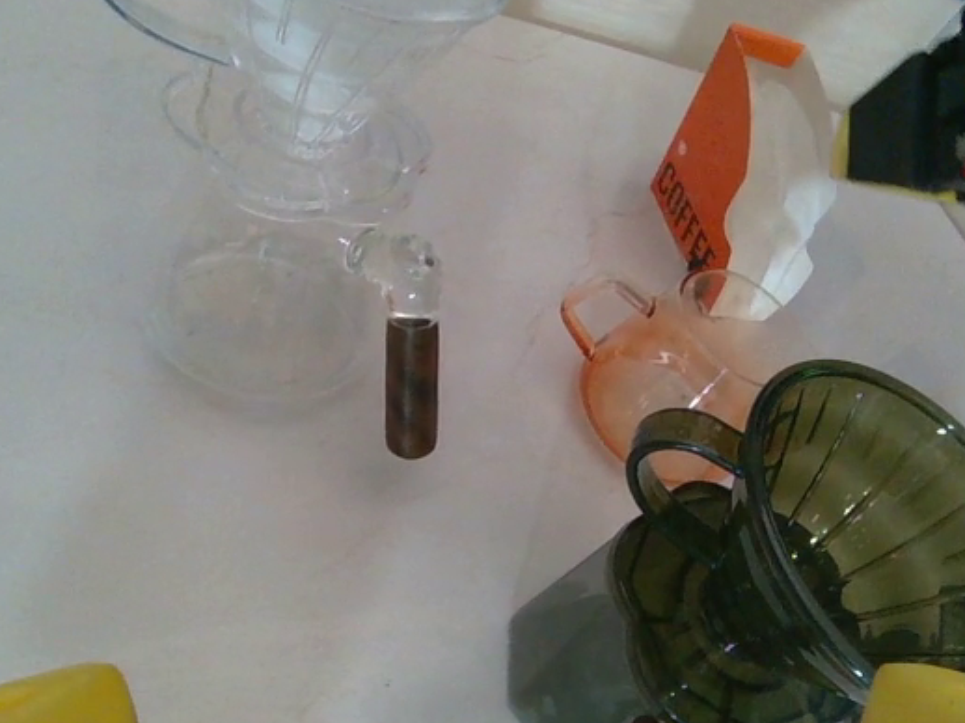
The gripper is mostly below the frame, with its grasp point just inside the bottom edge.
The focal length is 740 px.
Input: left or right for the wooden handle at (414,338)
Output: Left.
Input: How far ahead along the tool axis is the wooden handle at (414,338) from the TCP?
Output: ~0.194 metres.
